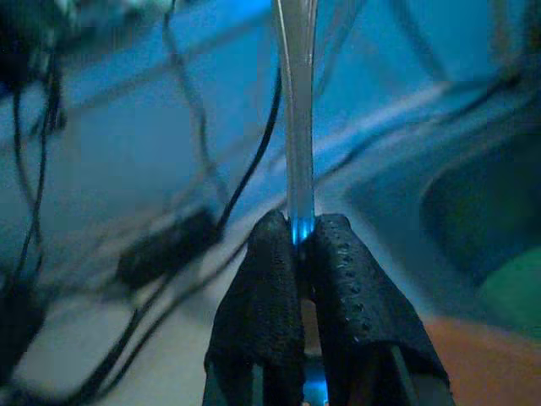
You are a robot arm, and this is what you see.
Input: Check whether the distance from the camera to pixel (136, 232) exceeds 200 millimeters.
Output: Yep
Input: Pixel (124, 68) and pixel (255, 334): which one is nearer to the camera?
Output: Pixel (255, 334)
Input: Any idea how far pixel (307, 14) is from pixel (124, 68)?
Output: 322 millimeters
